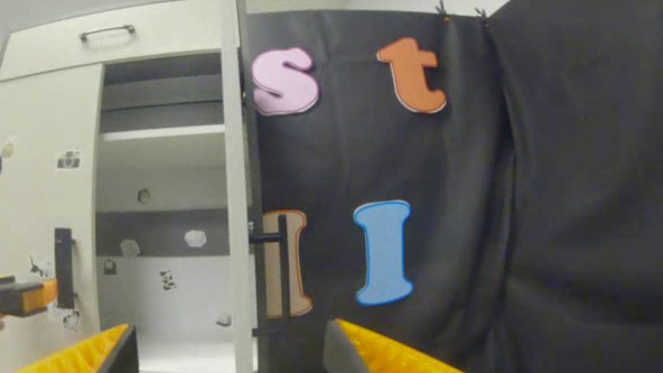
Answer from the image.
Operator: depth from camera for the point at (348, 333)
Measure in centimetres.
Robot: 14.7
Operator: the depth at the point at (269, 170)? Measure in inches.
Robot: 34.8
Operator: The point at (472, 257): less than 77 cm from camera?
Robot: No
